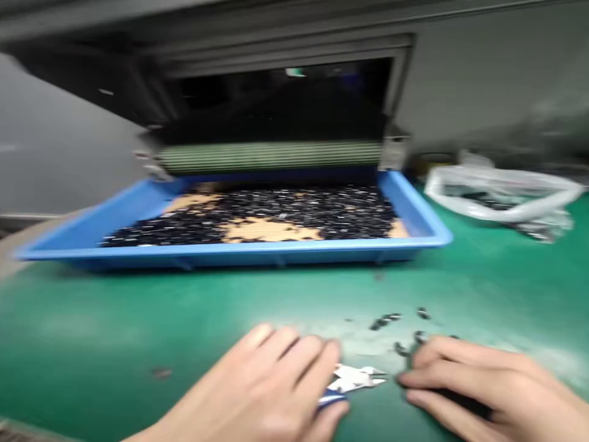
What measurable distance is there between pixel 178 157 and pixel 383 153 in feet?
1.29

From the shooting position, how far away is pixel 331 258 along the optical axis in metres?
0.26

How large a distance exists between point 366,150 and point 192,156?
33.1 centimetres

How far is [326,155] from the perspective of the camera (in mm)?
372

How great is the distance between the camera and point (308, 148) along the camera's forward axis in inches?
14.34

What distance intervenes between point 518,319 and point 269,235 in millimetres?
340

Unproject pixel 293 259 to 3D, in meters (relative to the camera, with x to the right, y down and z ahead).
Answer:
(0.000, 0.070, 0.270)

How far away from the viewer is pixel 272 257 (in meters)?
0.27

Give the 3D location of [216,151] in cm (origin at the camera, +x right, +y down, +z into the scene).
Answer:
(-14.4, -17.3, 38.8)

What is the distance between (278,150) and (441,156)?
0.42m

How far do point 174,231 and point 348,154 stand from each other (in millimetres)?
368

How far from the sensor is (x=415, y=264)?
0.862ft

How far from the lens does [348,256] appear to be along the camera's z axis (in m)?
0.25

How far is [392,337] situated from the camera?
195mm

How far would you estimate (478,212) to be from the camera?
300 millimetres

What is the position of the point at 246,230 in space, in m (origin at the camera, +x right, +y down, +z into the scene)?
(-0.085, 0.022, 0.367)

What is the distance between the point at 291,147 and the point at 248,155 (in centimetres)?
8.6

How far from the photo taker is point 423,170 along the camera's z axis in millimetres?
480
